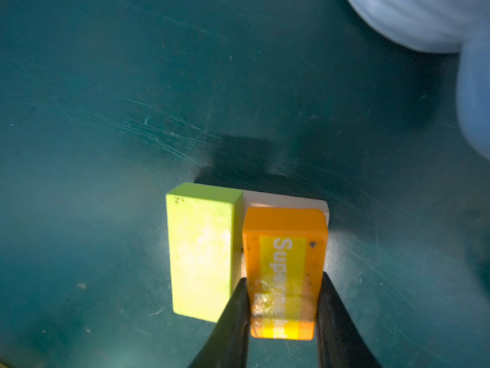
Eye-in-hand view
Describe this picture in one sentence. A dark gripper holds an orange block with yellow markings and lettering above a yellow-green block and a pale block on a scratched dark green surface, with pale rounded objects at the upper right.
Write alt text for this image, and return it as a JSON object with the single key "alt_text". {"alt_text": "Gripper holding an orange block above other small blocks on a scratched dark green surface"}
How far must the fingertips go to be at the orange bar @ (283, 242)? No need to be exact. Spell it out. three centimetres
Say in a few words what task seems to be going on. Picking up or stacking blocks
